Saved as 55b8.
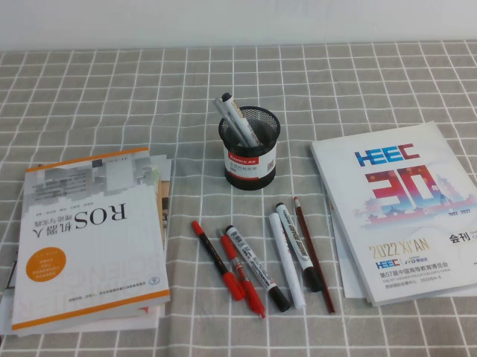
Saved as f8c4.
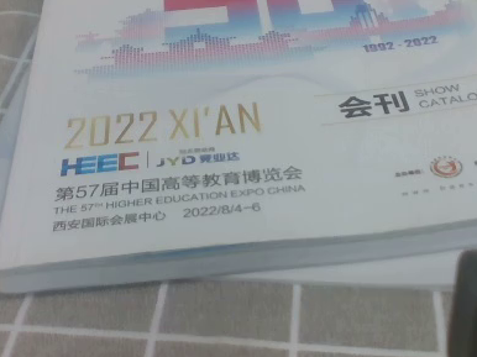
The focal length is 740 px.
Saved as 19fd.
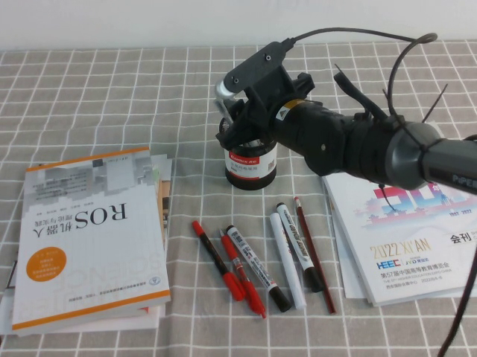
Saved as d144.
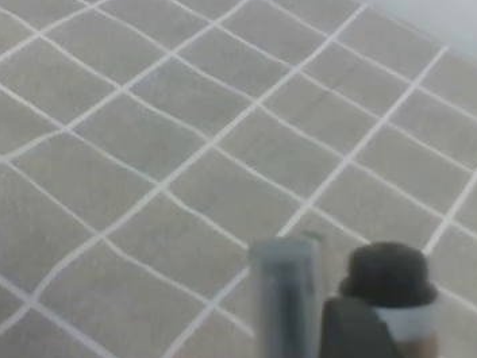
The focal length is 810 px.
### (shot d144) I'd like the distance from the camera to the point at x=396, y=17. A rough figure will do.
450 millimeters

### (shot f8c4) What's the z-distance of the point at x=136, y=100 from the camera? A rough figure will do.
316 millimeters

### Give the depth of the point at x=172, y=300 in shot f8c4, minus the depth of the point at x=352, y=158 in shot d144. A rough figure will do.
-89 millimeters

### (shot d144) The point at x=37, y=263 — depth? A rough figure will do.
265 millimeters

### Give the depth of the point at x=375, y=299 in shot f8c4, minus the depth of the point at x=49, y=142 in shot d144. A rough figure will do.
-49 millimeters

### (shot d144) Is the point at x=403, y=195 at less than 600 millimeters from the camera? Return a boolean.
true

